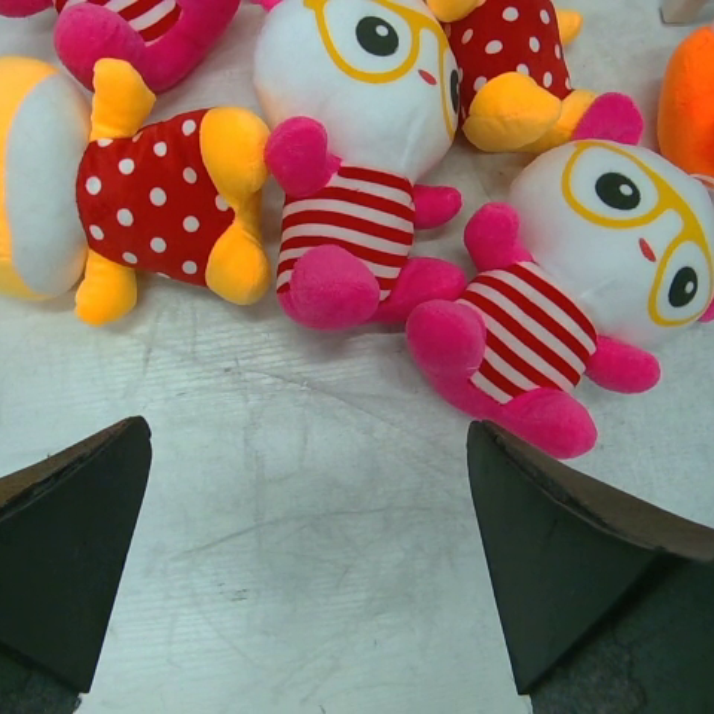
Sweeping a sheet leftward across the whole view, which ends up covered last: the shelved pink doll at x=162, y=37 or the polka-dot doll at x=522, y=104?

The shelved pink doll

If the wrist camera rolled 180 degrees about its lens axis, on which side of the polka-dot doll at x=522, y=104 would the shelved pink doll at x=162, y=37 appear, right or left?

Right

